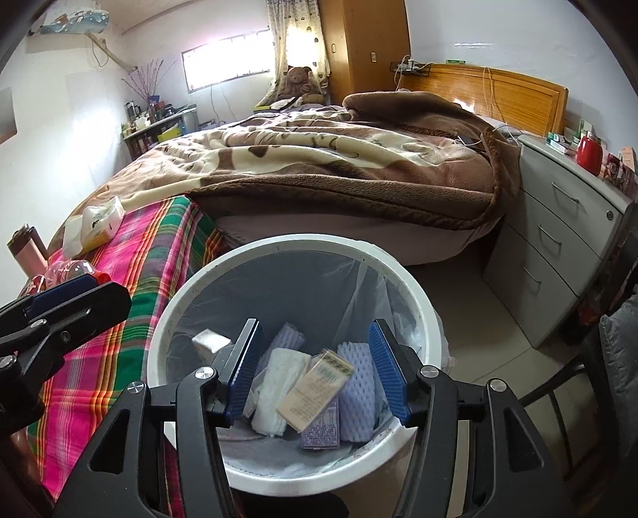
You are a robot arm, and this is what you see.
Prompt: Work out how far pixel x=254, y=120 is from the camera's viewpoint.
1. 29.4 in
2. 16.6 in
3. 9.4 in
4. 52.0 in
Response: 4

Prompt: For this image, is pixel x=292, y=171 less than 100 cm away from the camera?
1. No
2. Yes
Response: 2

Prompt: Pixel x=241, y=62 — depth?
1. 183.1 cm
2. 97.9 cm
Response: 1

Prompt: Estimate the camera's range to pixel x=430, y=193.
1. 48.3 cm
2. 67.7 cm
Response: 1

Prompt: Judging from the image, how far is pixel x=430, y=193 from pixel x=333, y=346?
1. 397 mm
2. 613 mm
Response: 1

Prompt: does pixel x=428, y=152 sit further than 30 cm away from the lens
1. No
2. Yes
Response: 2

